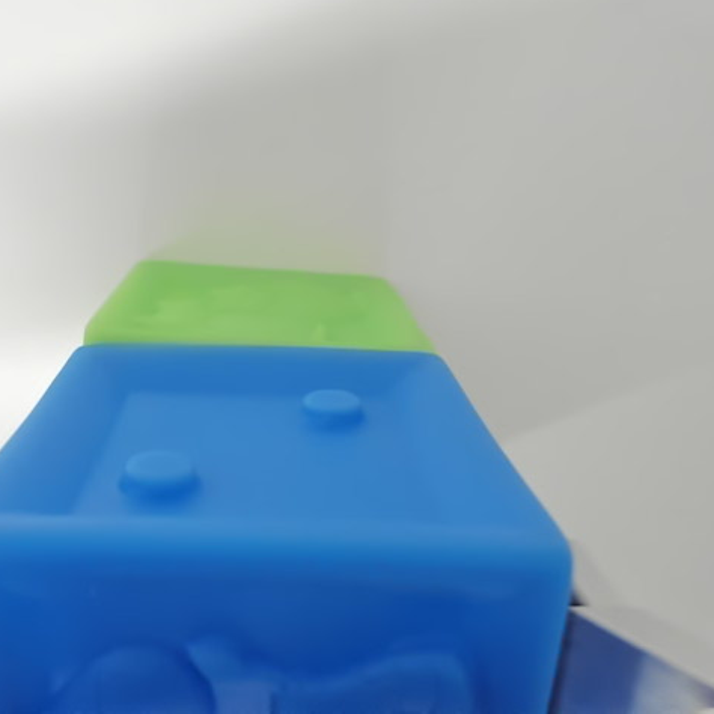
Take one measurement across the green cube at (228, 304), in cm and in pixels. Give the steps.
Real size ≈ 5.8 cm
Edges: (106, 302), (408, 308)
Size in the image = √((408 - 106)² + (308 - 302)²) = 302 px
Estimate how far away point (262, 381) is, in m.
0.103
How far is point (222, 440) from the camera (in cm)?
8.8
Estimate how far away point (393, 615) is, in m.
0.072
